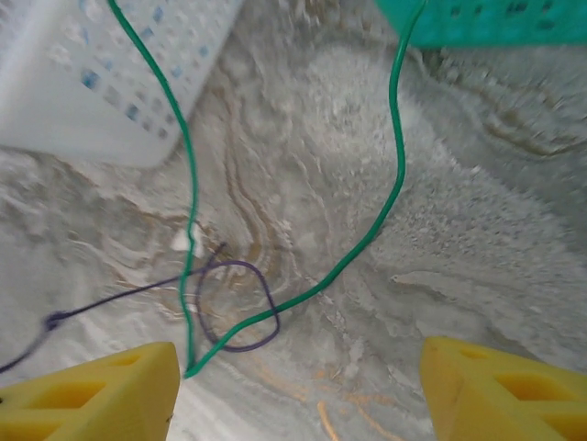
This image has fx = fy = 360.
Need to know: does aligning with the teal basket @ (449, 23) require a leftward move of the jaws?
Answer: no
Need to know: does aligning with the white basket @ (83, 96) require a leftward move of the jaws?
Answer: yes
Need to know: does aligning with the knot require a leftward move of the jaws?
Answer: yes
Vertically, in the tool's frame, how far is it from the tool tip's line to the white basket @ (83, 96)?
Answer: up: 57 mm
How far is the knot in front of your fingers, counting only the gripper's forward direction?
Answer: approximately 102 mm
Teleop check — nudging the hand 220 mm forward, would it still be short of the teal basket @ (449, 23)?
Answer: no
